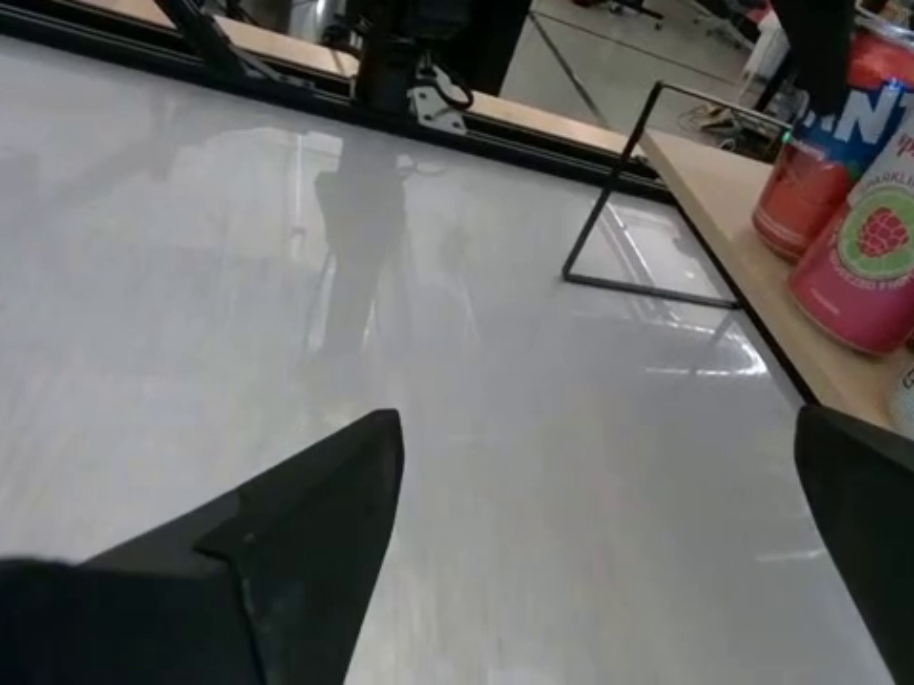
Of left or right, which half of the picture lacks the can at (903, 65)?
Left
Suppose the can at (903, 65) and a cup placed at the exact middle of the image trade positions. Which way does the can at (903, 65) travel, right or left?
Left
